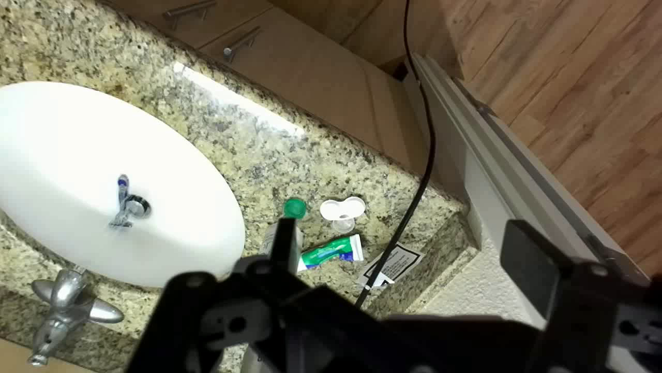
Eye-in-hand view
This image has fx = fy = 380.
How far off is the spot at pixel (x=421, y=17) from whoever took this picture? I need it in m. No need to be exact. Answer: 1.2
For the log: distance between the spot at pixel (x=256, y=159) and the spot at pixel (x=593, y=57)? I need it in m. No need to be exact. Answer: 1.3
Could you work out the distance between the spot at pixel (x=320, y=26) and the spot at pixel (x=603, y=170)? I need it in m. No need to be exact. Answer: 1.2
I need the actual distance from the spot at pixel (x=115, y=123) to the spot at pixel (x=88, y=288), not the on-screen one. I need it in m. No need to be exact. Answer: 0.3
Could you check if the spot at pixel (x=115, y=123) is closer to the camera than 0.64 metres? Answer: Yes.
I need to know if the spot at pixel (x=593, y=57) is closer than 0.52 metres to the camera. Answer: No.
